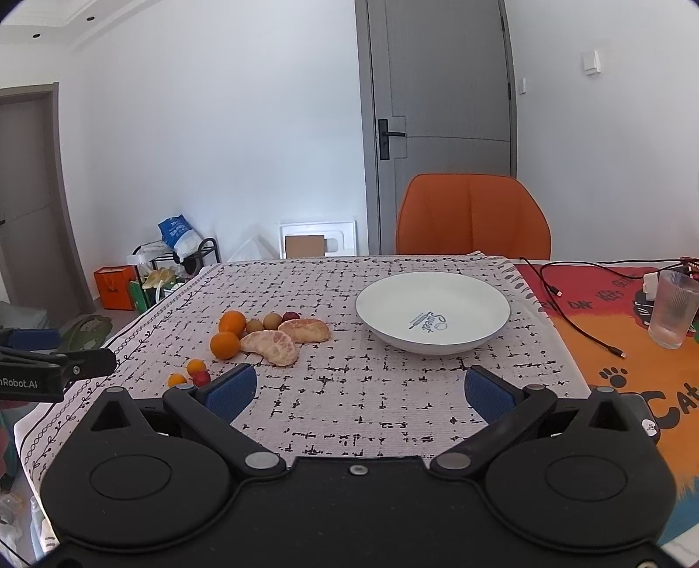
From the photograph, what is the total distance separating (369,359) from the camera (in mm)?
382

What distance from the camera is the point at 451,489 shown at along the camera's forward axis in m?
0.05

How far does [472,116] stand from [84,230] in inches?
119.31

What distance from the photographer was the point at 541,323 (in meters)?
0.41

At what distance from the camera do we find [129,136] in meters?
1.74

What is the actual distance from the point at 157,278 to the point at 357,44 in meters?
1.98

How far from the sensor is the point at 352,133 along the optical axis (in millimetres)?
1699

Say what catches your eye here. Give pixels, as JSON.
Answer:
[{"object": "red fruit", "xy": [201, 378]}]

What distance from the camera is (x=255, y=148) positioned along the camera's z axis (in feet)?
5.82

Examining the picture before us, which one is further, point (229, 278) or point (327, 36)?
point (327, 36)

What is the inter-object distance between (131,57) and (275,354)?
2.60 meters

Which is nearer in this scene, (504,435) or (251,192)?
(504,435)

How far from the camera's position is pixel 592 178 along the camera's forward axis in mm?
935

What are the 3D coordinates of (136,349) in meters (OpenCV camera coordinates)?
(-0.340, 0.094, 0.410)

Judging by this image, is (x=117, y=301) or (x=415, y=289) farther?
(x=117, y=301)

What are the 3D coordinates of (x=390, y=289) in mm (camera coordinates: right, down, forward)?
(47, 2, 492)

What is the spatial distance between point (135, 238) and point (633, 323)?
278.0 centimetres

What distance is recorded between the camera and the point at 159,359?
1.258 feet
